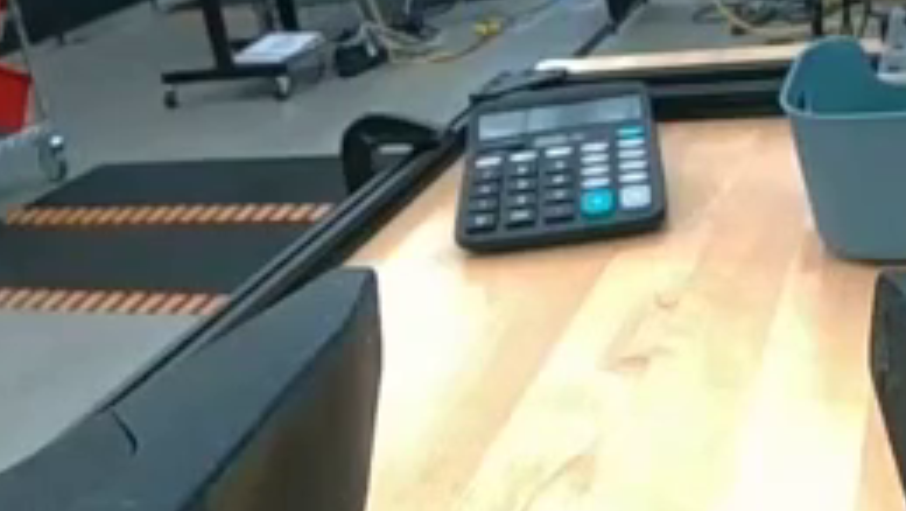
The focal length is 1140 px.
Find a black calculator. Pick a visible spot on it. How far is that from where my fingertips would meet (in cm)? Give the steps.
Where the fingertips would meet: pixel (653, 314), depth ≈ 11.0 cm
Black calculator: pixel (564, 155), depth ≈ 68.1 cm
Ahead = object depth - fingertip depth = 68.1 - 11.0 = 57.1 cm
Right of the fingertips ≈ 0.0 cm
Down from the fingertips ≈ 0.5 cm
Distance = sqrt(ahead^2 + right^2 + down^2) = sqrt(57.1^2 + 0.0^2 + 0.5^2) = 57.1 cm
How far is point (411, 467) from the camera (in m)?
0.442
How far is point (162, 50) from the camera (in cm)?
569.4
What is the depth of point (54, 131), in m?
4.669
